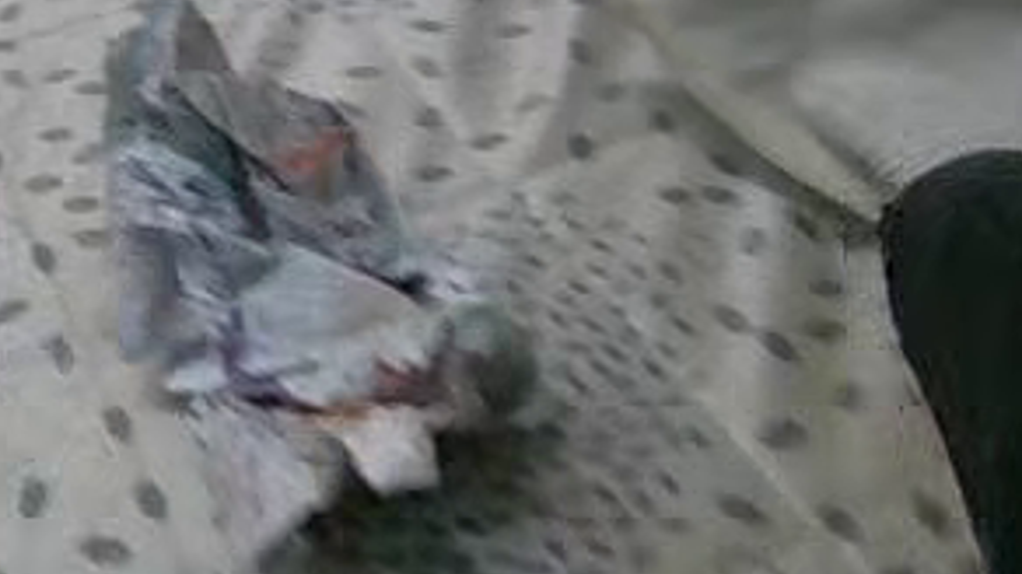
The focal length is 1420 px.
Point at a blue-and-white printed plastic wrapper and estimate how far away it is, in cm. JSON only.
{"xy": [323, 351], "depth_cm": 24.8}
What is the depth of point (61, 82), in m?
0.352
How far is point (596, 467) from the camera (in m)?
0.259
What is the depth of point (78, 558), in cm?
24.9
